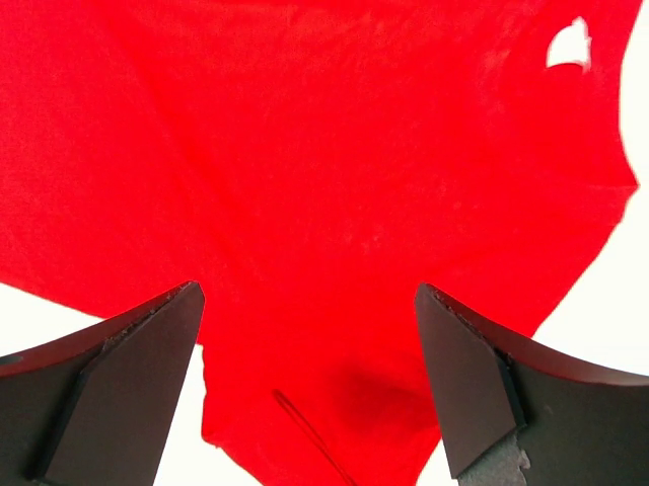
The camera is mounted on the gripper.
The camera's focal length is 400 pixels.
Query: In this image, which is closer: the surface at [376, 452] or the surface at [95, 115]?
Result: surface at [376, 452]
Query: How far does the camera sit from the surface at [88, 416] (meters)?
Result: 0.079
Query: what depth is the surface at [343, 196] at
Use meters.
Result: 0.289
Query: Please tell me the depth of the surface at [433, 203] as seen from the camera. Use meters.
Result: 0.277
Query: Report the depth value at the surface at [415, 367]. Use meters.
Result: 0.276
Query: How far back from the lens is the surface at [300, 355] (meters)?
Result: 0.292
